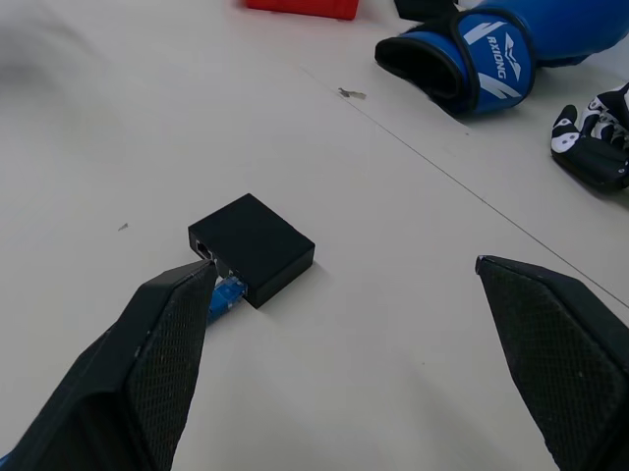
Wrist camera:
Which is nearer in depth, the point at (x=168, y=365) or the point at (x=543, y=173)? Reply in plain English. When the point at (x=168, y=365) and the point at (x=543, y=173) are compared by distance to the camera, the closer is the point at (x=168, y=365).
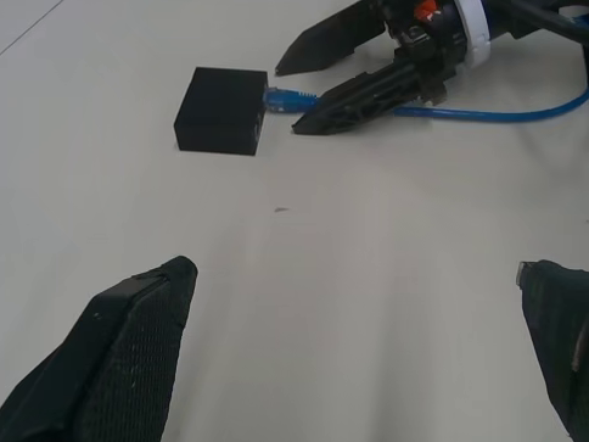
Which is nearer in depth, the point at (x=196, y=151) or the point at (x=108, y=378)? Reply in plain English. When the point at (x=196, y=151) and the point at (x=108, y=378) are compared by distance to the camera, the closer is the point at (x=108, y=378).
